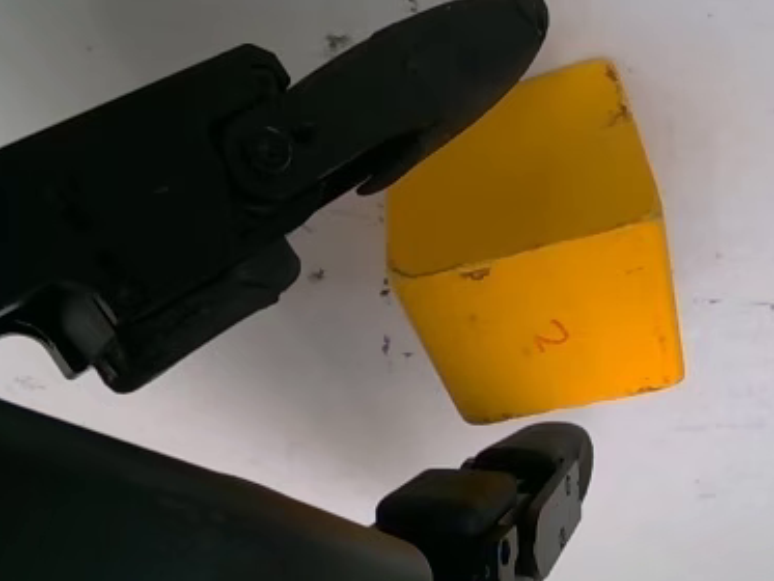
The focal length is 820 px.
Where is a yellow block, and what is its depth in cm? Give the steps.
Position in the image: (528, 254)
Opposite edges: (390, 273), (661, 218)
Size in the image = sqrt((661 - 390)^2 + (273 - 218)^2) = 277 px
Real size: about 4.5 cm
Distance = focal length * real size / size in the image = 820 * 4.5 / 277 = 13.3 cm
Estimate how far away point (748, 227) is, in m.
0.197
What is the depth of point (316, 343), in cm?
22.9
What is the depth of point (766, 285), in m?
0.213
